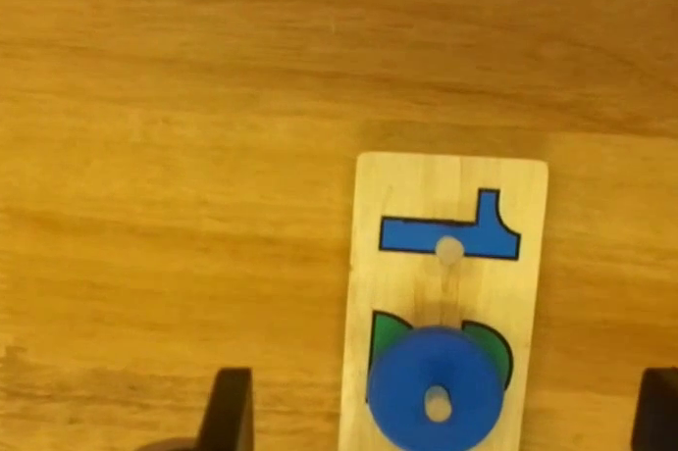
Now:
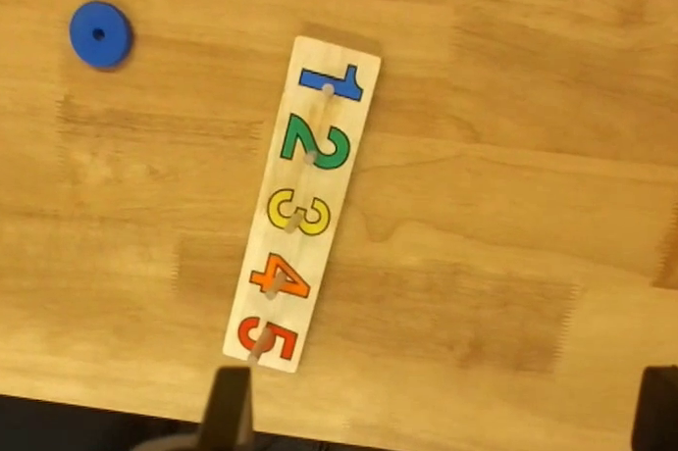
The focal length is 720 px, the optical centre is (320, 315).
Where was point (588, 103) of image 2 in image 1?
out of view
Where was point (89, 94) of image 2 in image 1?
[56, 344]
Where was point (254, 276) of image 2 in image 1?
out of view
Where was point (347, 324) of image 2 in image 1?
out of view
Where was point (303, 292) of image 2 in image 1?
out of view
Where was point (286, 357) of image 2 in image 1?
out of view
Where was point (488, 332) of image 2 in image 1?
out of view
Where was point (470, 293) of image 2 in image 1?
out of view
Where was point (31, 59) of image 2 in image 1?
out of view
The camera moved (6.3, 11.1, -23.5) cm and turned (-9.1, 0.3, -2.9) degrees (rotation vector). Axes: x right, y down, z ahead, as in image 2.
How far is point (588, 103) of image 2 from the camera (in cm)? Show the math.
In image 1: out of view, so can't triangulate
Estimated depth: about 43.6 cm
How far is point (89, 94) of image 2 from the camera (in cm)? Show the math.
In image 1: (56, 344)
Lens distortion: small
Without the rotation = (56, 344) rotated by (9.1, -0.3, 2.9) degrees = (51, 216)
Parallax in y = 216 - 94 = 122 px
Pixels from centre = 216 - 315 = -99 px
Depth = (focal length * move down - pixels from centre * move ahead) / parallax = (720 * 11.1 - (-99) * (-23.5)) / 122 = (7992 - 2326.5) / 122 = 5665.5 / 122 = 46.4 cm
